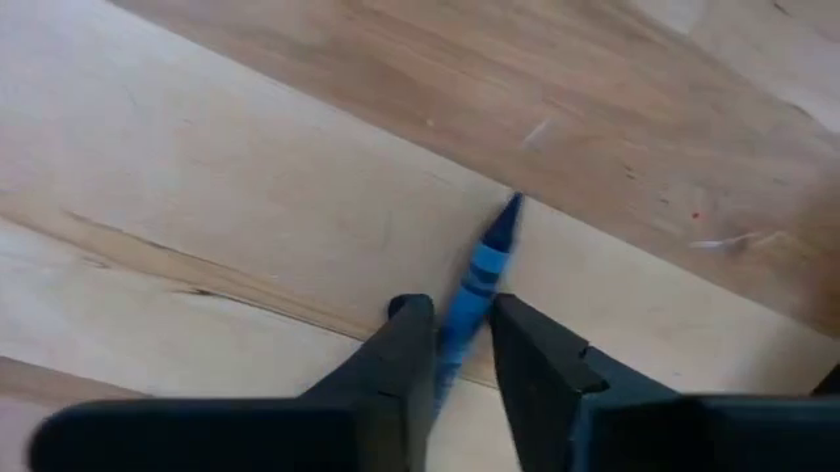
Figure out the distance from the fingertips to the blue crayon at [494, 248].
0.8 inches.
